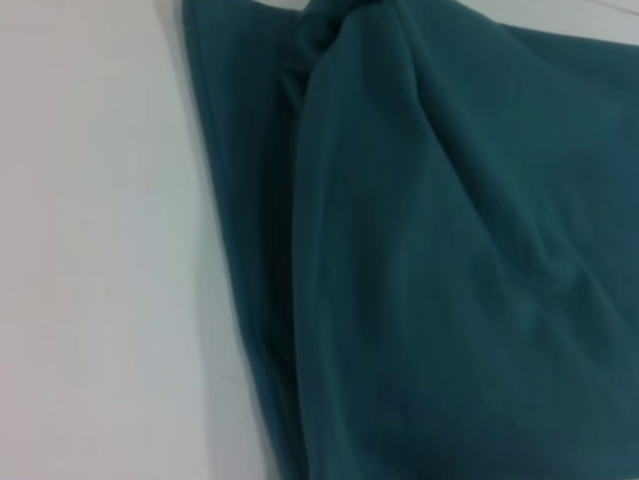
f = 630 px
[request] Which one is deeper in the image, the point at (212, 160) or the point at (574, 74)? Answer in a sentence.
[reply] Of the point at (574, 74) and the point at (212, 160), the more distant from the viewpoint is the point at (574, 74).
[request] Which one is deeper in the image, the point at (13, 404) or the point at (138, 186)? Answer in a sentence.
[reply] Of the point at (138, 186) and the point at (13, 404), the more distant from the viewpoint is the point at (138, 186).
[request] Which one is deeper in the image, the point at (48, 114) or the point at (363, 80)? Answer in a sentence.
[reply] Of the point at (363, 80) and the point at (48, 114), the more distant from the viewpoint is the point at (363, 80).
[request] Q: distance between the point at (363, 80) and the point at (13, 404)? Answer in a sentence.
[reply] As the crow flies, the point at (363, 80) to the point at (13, 404) is 16.1 centimeters.
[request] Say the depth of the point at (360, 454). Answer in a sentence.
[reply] From where the picture was taken, the point at (360, 454) is about 20.0 centimeters away.
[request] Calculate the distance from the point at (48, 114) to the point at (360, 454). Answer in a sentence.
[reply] The distance of the point at (48, 114) from the point at (360, 454) is about 14.9 centimeters.
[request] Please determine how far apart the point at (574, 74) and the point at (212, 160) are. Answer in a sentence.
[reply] The estimated distance from the point at (212, 160) to the point at (574, 74) is 23.5 centimeters.
